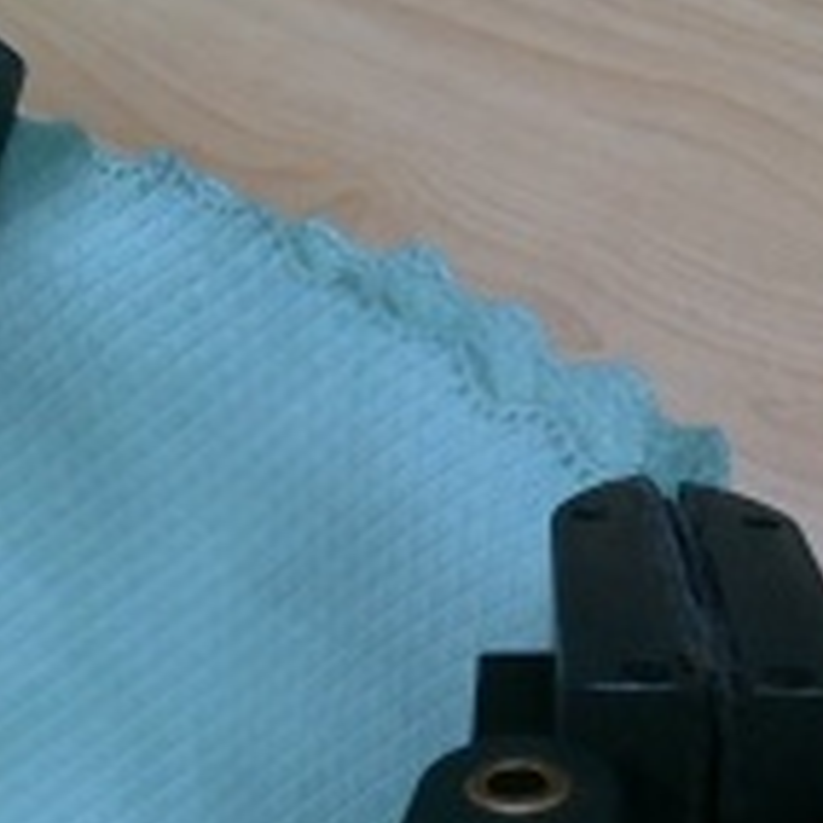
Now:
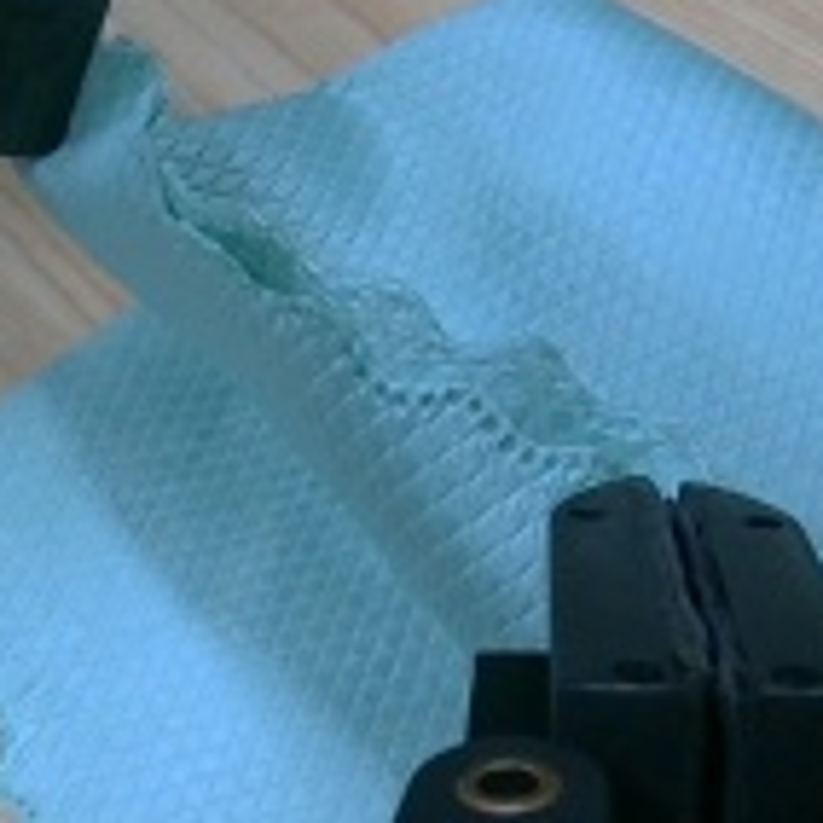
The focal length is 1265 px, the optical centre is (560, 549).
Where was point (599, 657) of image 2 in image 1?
on the gripper
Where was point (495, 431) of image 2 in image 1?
moved
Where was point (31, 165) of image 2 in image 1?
moved
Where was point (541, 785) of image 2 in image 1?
on the gripper
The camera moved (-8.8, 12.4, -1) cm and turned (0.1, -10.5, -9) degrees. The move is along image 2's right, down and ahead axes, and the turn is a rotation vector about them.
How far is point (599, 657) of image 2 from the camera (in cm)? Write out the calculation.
Match in image 1: it moves with the camera, so can't triangulate
Estimated depth ≈ 7.8 cm
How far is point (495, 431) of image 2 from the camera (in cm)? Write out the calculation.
Match in image 1: it moved, so can't triangulate
Estimated depth ≈ 11.7 cm
